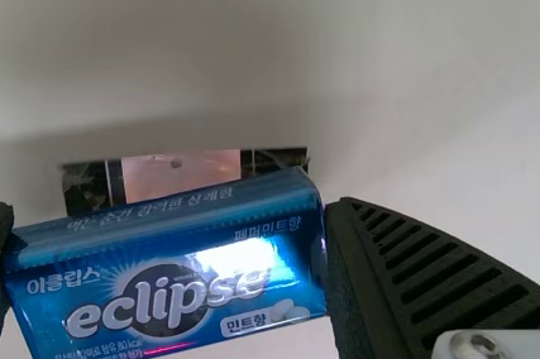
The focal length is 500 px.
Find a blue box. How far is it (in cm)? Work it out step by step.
Pixel: (125, 283)
Endpoints: (153, 201), (186, 348)
Size in pixels = √((186 − 153)² + (348 − 201)²) = 151 px
Real size ≈ 3.7 cm
Depth = focal length × real size ÷ size in pixels = 500 × 3.7 ÷ 151 = 12.3 cm
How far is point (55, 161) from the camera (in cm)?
13.2
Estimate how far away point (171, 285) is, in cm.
11.6
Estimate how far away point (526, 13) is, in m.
0.126
